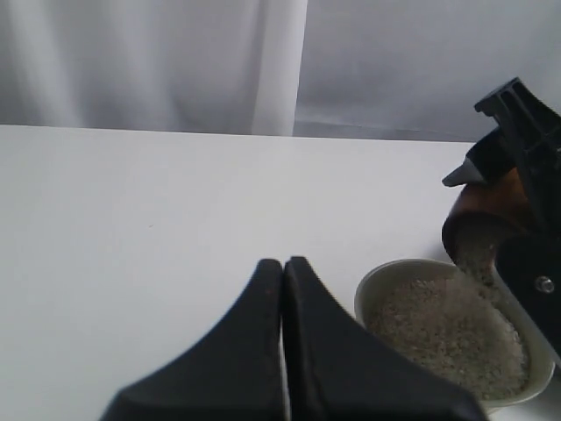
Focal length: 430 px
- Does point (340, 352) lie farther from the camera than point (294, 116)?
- no
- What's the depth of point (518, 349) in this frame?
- 0.297 m
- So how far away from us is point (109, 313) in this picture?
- 0.354 m
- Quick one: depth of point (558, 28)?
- 0.697 m
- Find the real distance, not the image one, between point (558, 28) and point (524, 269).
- 0.691 m
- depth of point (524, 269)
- 0.177 m
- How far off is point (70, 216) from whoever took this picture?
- 0.462 m
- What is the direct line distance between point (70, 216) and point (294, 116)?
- 0.362 m
